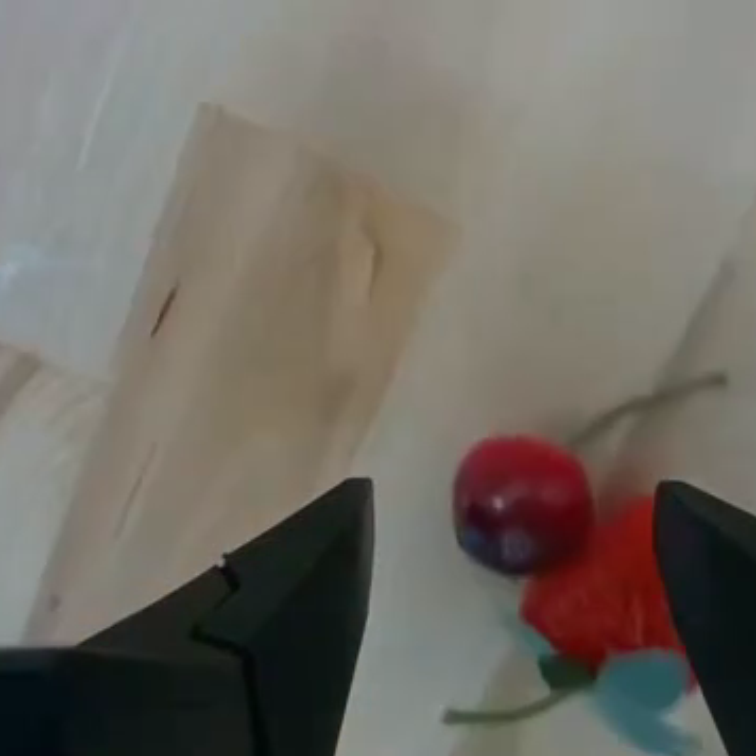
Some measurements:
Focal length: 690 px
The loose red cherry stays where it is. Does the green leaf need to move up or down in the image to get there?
up
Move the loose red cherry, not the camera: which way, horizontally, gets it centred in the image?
left
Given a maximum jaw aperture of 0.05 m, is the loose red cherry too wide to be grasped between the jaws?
No.
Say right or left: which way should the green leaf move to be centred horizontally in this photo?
left
